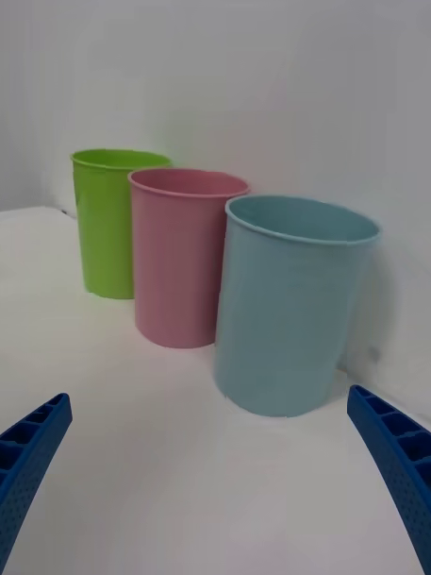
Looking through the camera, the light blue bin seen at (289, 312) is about 366 mm away.
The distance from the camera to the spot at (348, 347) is 509 mm.
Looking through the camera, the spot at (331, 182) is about 464 mm away.
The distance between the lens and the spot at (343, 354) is 518 mm.
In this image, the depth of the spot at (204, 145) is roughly 592 mm.
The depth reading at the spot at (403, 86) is 384 mm.
